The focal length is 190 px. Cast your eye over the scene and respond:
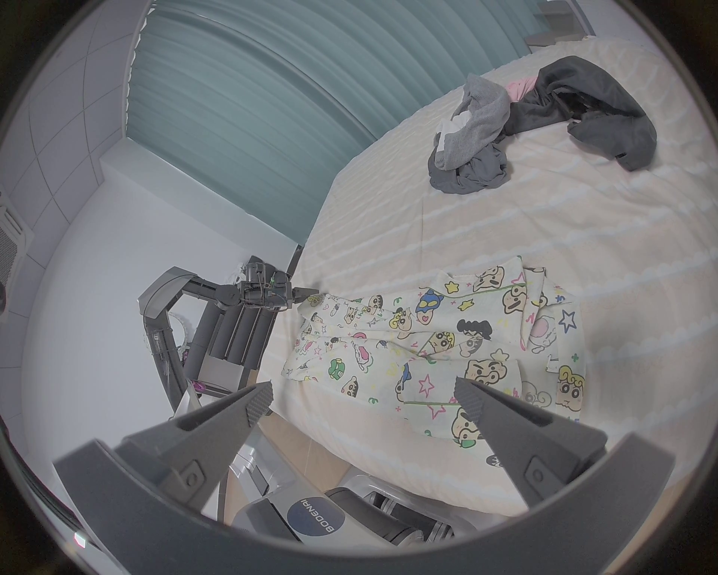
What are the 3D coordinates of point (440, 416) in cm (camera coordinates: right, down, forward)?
(9.1, 14.2, 18.1)

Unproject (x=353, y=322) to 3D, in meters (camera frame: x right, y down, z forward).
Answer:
(-0.011, 0.074, 0.411)

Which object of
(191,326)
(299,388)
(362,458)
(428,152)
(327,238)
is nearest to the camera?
(362,458)

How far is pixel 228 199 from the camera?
1.920 metres

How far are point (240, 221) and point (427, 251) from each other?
2.379 meters

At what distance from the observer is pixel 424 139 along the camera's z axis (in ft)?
1.986

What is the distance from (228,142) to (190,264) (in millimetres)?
1284

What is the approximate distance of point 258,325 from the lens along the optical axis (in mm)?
1974

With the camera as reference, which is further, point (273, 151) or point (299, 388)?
point (273, 151)

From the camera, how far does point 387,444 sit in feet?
0.792

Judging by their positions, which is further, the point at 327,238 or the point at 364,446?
the point at 327,238

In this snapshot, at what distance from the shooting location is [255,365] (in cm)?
184.6

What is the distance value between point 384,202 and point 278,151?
4.869ft

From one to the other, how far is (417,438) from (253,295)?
1.595ft

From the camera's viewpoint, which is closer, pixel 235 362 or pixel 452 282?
pixel 452 282

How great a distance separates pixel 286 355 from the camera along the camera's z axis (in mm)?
599

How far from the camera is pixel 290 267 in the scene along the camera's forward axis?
243.0 centimetres

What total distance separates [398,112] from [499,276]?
146.7 cm

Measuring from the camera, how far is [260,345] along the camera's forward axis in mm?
1937

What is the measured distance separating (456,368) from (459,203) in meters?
0.319

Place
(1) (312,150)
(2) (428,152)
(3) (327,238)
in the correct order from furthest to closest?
(1) (312,150) → (3) (327,238) → (2) (428,152)

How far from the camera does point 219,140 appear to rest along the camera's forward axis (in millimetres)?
1275

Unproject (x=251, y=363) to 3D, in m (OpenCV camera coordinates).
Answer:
(-1.145, 0.812, 1.829)
